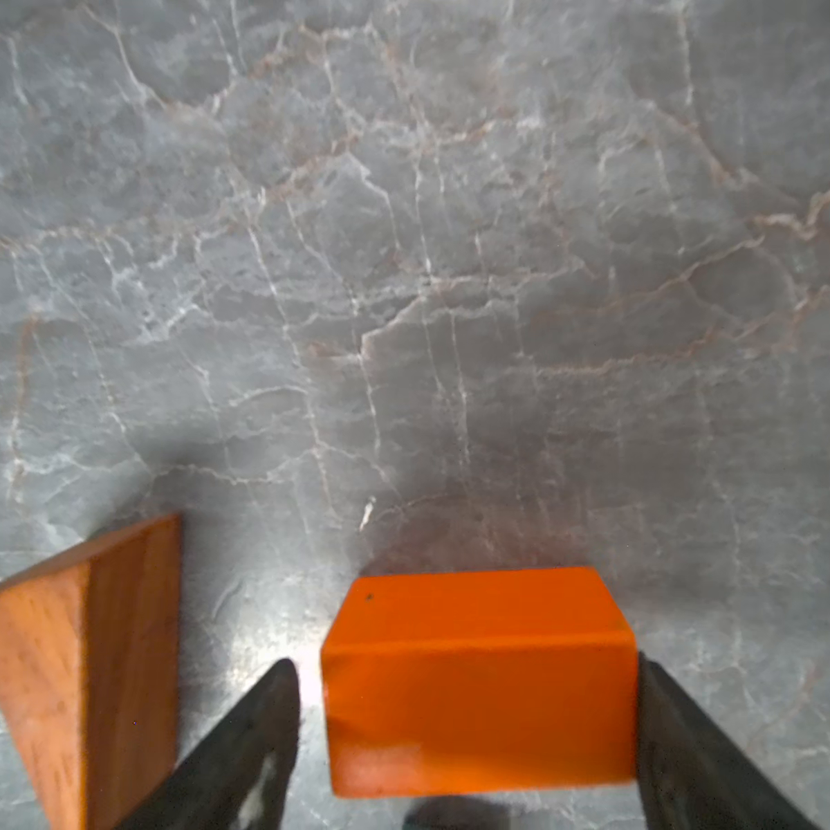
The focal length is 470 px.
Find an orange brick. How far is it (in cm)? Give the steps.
Location: (476, 669)
Edge pixels: (324, 689), (637, 674)
Size in pixels = sqrt((637 - 324)^2 + (689 - 674)^2) = 313 px
Physical size: about 5.7 cm
Depth = focal length * physical size / size in pixels = 470 * 5.7 / 313 = 8.6 cm
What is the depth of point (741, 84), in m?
0.10
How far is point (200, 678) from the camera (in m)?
0.12
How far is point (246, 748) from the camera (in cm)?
7.3
